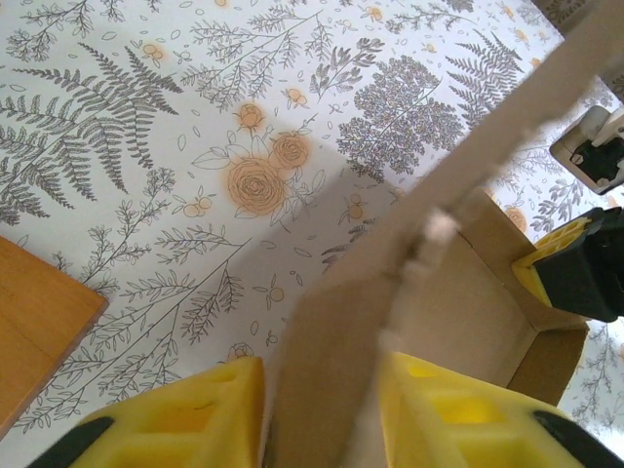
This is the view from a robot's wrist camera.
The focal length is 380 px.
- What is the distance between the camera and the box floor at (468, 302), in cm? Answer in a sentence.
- In this image, the depth of the box floor at (468, 302) is roughly 29.5 centimetres.
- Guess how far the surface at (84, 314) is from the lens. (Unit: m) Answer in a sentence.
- The surface at (84, 314) has a depth from the camera of 0.191 metres.
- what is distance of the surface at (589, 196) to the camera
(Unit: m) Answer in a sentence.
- The distance from the camera to the surface at (589, 196) is 0.407 metres.
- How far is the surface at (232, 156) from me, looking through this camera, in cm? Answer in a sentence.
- The surface at (232, 156) is at a depth of 26.9 centimetres.
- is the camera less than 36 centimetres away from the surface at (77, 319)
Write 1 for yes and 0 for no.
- 1
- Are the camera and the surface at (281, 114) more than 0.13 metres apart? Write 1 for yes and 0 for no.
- 1
